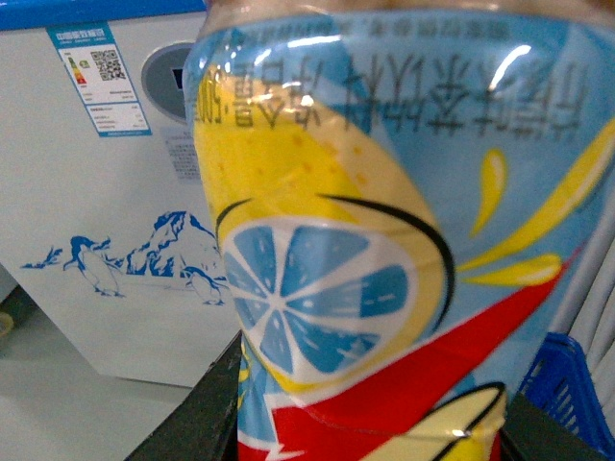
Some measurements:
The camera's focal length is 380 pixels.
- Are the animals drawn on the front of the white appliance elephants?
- No, the animals drawn on the white appliance are penguins.
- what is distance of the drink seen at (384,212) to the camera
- 2.3 inches
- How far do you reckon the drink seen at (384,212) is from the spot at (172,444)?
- 2.0 inches
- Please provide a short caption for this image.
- Citrus-themed package held before a white appliance
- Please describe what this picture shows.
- A colourful package printed with a citrus slice is held close to the camera by dark gripper fingers, with a white appliance decorated with a blue mountain drawing and part of a blue basket behind it.
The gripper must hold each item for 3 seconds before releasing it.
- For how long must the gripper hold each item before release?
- The gripper must hold each item for 3 seconds.
